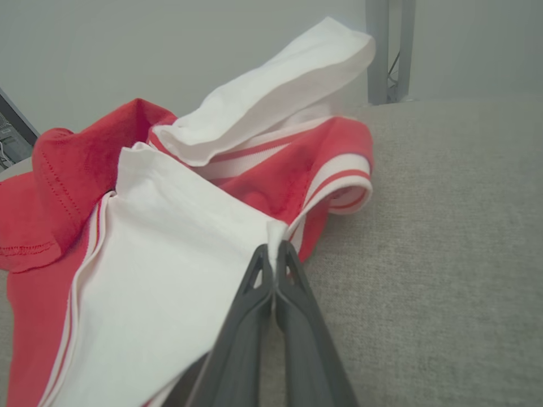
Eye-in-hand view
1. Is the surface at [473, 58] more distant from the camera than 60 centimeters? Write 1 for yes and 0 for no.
0
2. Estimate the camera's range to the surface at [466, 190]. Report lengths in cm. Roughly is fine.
14 centimeters
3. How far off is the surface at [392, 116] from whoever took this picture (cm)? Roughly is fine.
23 centimeters
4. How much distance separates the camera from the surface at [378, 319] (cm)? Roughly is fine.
11 centimeters
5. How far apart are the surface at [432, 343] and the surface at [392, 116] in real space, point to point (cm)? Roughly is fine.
18 centimeters
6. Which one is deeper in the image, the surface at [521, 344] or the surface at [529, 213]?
the surface at [529, 213]
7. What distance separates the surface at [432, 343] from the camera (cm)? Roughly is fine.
9 centimeters
